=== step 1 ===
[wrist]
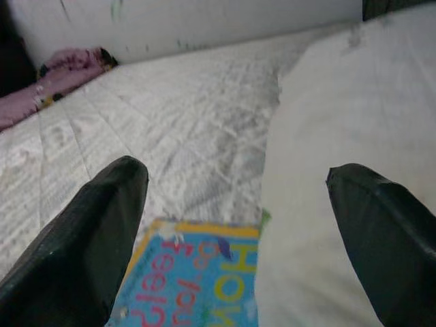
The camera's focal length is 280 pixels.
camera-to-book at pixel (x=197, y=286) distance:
31.6 centimeters
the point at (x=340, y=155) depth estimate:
22.7 centimeters
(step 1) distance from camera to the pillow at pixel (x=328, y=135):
25.5 centimeters
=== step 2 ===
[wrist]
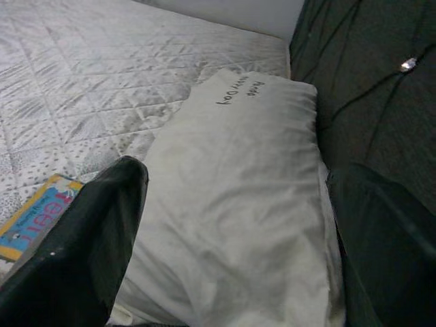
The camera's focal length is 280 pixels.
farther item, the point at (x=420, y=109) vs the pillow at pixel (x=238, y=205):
the pillow at pixel (x=238, y=205)
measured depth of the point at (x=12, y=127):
63.4 centimeters
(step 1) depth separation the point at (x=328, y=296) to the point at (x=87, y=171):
42.9 centimeters
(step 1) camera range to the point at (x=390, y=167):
19.1 centimeters
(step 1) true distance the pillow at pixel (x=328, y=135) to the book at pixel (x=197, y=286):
21.6 centimeters
